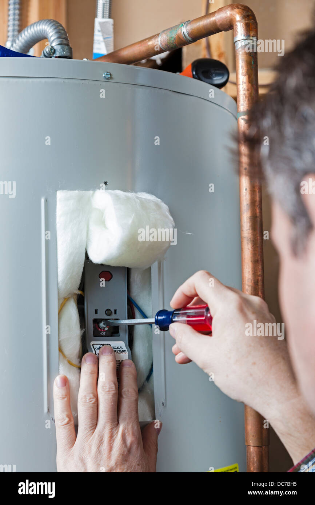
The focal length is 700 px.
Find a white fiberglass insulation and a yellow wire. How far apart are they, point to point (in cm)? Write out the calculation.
White fiberglass insulation: pixel (111, 248), depth ≈ 74.1 cm
Yellow wire: pixel (59, 346), depth ≈ 75.9 cm
Gap across the image ≈ 12.2 cm
Depth gap = 75.9 - 74.1 = 1.8 cm
Total distance = sqrt(gap across the image^2 + depth gap^2) = sqrt(12.2^2 + 1.8^2) = 12.3 cm
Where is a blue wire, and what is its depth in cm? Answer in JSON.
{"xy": [145, 318], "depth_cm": 80.2}
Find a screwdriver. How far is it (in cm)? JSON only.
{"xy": [174, 316], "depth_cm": 73.2}
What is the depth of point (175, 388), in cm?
79.9
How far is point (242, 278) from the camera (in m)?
0.873
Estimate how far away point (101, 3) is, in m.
1.153
